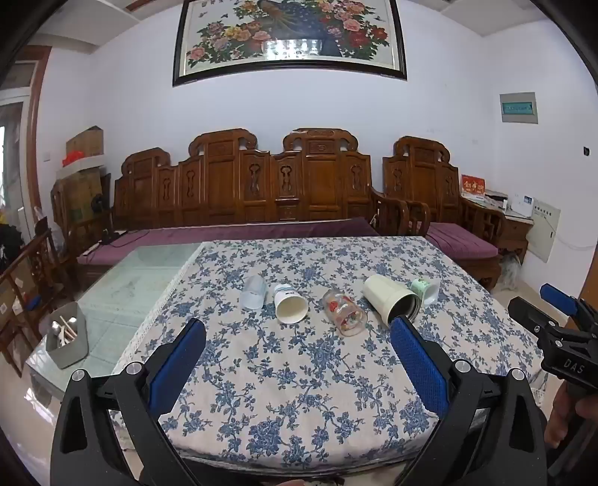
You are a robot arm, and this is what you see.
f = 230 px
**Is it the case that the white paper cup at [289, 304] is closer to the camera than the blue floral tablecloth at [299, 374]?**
no

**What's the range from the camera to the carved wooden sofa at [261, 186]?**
approximately 1528 millimeters

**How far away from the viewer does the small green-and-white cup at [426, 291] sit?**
approximately 517 millimeters

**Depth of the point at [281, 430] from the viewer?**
approximately 264 millimeters

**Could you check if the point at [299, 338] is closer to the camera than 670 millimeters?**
yes

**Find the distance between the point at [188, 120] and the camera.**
approximately 1388 millimeters

